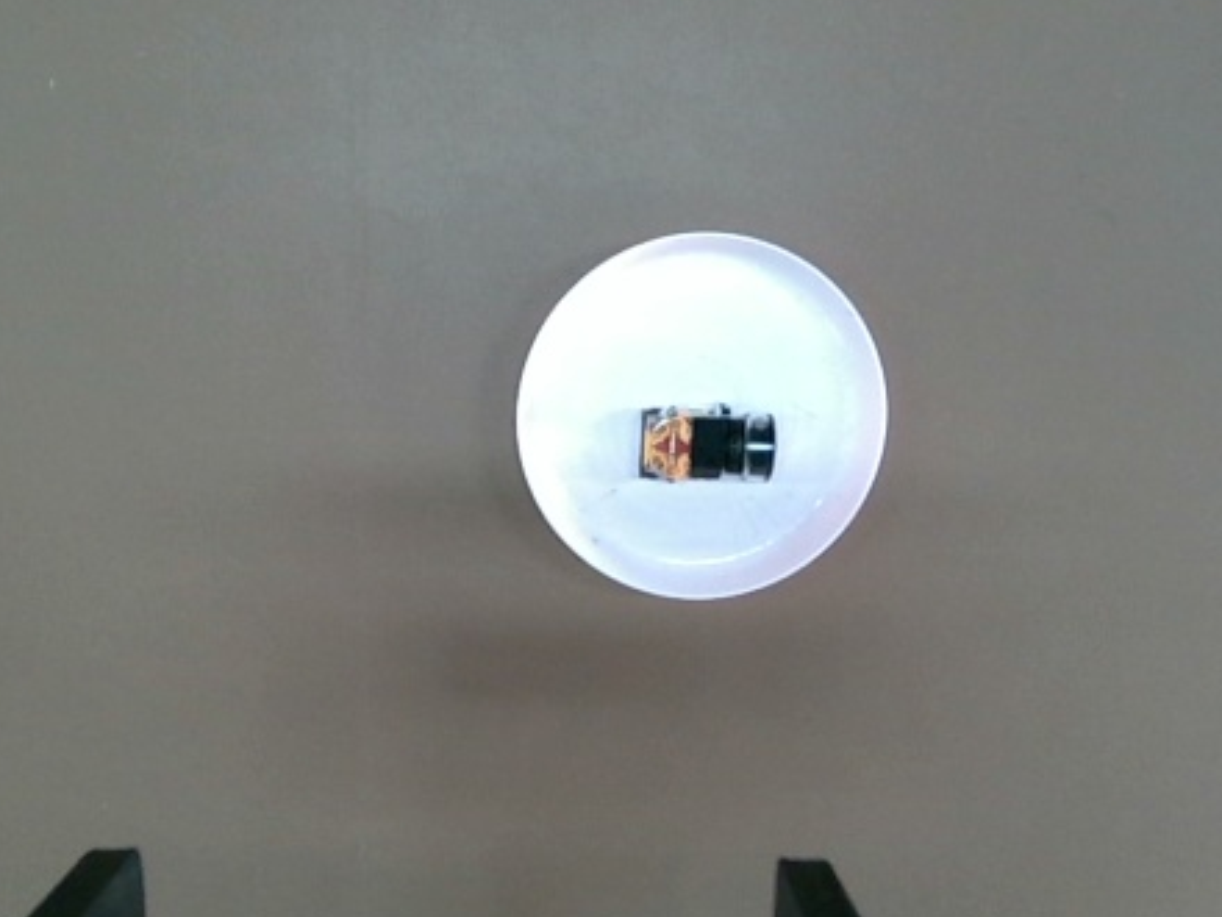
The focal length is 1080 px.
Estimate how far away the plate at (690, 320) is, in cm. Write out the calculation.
True size ≈ 18.8 cm
Edge pixels: (517, 416), (887, 416)
Size in pixels = 887 - 517 = 370 px
Distance = focal length · true size / size in pixels = 1080 · 18.8 / 370 = 54.9 cm
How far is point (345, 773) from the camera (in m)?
0.602
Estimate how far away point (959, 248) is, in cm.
53.8
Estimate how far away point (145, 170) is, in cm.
54.1
